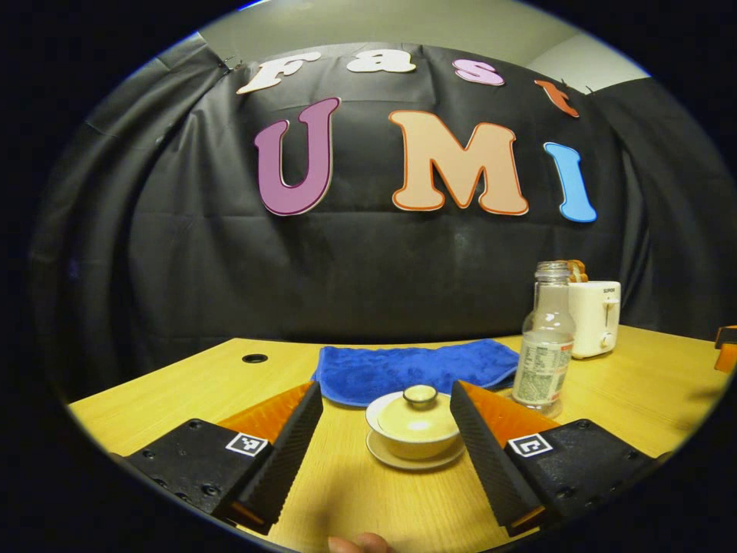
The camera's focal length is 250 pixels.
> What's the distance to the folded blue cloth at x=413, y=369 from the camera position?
It's roughly 31.7 centimeters from the lens.
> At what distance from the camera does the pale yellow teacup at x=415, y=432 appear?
Around 13.8 centimeters.
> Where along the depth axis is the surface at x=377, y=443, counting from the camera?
About 17.1 centimeters from the camera.
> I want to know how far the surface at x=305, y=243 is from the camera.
Looks like 53.6 centimeters.
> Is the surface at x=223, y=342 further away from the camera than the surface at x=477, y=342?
Yep.
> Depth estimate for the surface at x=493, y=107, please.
Around 50.5 centimeters.
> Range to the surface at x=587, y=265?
Looks like 49.1 centimeters.
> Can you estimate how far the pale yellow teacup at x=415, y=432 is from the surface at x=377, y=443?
About 6.1 centimeters, straight-line.
